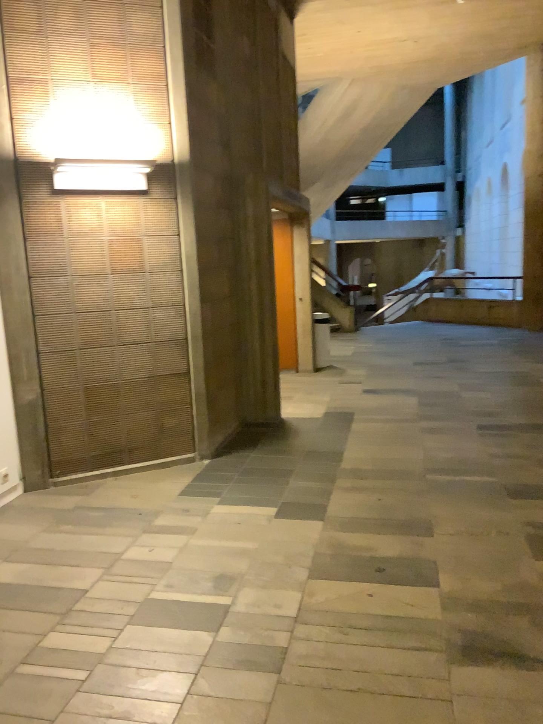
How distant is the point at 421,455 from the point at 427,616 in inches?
80.4

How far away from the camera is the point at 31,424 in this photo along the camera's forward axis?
409cm

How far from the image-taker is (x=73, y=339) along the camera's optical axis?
4152 mm

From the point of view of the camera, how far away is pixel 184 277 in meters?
4.38

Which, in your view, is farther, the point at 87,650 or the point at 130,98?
the point at 130,98

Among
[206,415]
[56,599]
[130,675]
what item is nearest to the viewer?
[130,675]

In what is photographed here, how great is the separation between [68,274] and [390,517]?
2.61m

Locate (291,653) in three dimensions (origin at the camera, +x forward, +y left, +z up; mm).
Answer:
(2311, -81, -1148)

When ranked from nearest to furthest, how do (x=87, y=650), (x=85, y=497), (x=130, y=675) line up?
(x=130, y=675)
(x=87, y=650)
(x=85, y=497)

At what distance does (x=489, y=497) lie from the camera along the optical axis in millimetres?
3666

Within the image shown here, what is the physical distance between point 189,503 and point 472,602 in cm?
182

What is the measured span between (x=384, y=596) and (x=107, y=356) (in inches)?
99.8

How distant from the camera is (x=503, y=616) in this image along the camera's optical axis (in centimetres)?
247

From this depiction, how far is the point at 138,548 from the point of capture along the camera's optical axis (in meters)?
3.20

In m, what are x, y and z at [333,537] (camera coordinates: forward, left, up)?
(3.24, -0.34, -0.98)

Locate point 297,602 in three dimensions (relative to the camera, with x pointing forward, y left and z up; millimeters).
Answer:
(2641, -117, -1089)

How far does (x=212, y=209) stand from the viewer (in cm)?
486

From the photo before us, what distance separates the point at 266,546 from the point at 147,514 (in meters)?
0.85

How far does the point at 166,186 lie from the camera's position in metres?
4.25

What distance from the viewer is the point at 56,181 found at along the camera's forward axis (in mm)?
3832

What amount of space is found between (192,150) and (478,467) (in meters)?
3.09

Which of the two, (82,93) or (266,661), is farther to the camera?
(82,93)

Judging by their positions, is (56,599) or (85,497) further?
(85,497)
